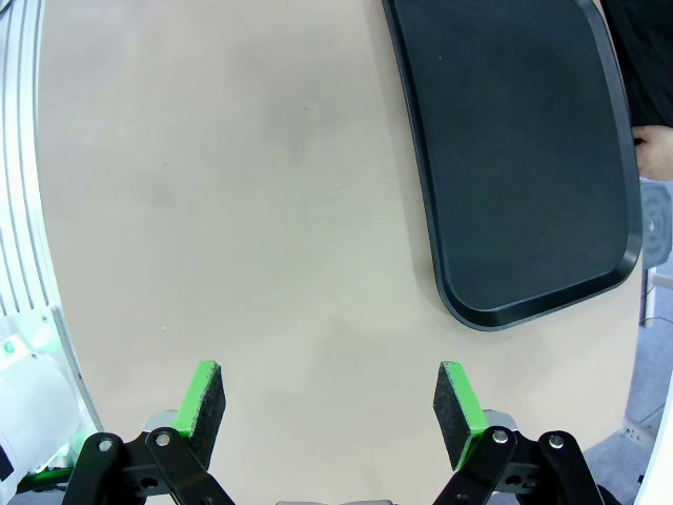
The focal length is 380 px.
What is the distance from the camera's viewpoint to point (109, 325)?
277 millimetres

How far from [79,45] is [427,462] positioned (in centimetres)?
51.0

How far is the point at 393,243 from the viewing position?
11.80 inches

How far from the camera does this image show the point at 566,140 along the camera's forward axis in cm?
30.6

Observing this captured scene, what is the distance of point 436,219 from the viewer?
29.5cm

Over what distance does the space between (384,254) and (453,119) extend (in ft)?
0.413

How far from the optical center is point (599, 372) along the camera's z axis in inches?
14.12

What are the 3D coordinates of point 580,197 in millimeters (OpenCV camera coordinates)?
(238, -62, 317)

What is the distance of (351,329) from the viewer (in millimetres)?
305

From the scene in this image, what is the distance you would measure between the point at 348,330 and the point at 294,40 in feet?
0.782

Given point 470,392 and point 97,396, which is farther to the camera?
point 97,396

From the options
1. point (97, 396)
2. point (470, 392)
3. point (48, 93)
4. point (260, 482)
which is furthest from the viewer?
point (260, 482)

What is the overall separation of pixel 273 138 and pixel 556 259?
277 mm

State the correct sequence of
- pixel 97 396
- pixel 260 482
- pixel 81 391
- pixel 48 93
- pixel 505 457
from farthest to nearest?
pixel 81 391 → pixel 260 482 → pixel 97 396 → pixel 48 93 → pixel 505 457

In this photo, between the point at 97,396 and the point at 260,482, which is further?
the point at 260,482

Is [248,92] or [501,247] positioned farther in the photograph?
[501,247]

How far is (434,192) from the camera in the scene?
293mm

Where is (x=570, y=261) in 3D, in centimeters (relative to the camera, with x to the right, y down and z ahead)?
(22.7, 0.1, 32.4)

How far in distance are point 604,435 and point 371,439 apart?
0.336 m

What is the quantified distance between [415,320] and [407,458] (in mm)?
143

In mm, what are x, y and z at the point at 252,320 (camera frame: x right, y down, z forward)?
(-67, 47, 293)

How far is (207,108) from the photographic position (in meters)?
0.265

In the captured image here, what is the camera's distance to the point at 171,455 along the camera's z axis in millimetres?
77
